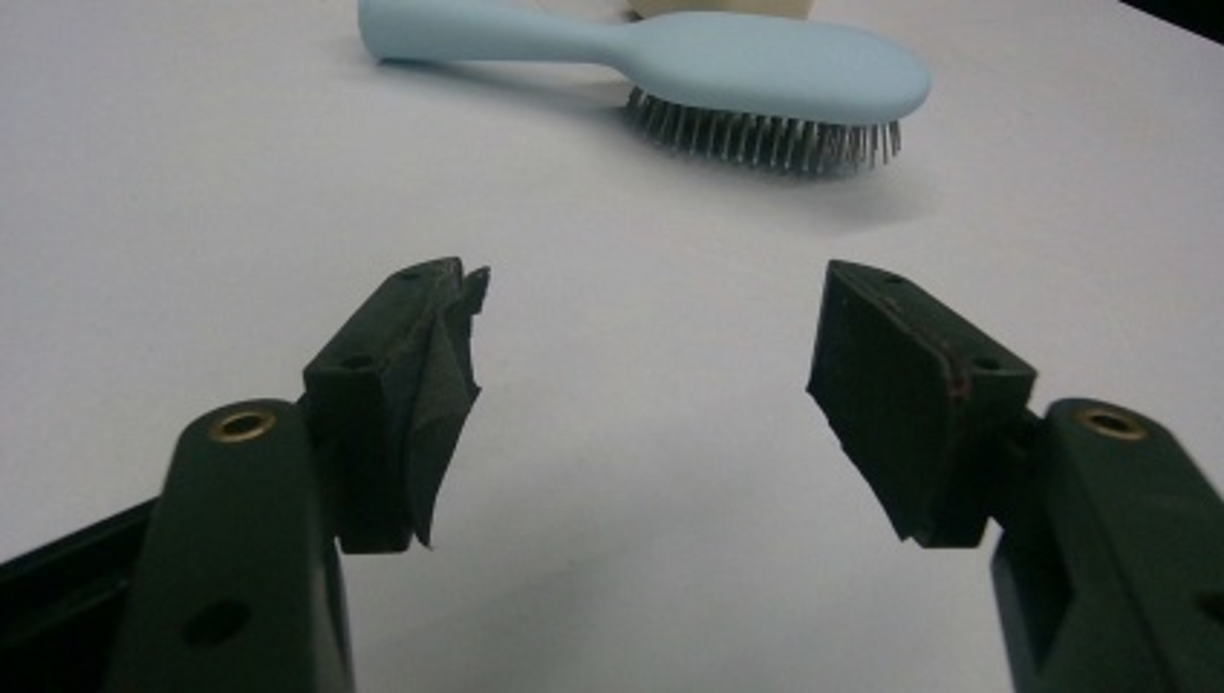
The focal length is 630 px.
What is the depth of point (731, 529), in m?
0.14
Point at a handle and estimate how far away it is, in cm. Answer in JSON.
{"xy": [503, 33], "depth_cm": 24.9}
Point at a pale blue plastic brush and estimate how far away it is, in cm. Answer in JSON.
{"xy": [780, 93], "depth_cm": 22.3}
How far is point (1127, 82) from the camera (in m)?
0.40
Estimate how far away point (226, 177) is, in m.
0.20
